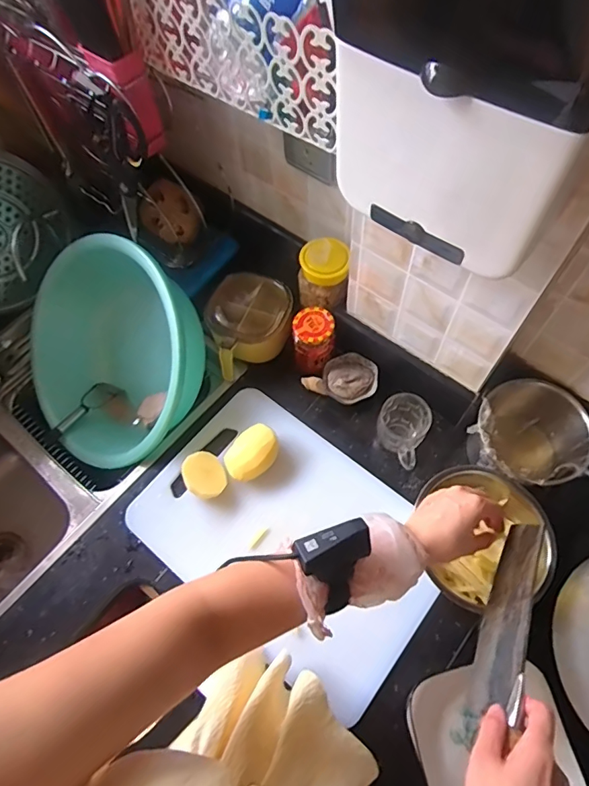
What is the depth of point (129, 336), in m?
0.757
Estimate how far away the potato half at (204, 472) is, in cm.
70.1
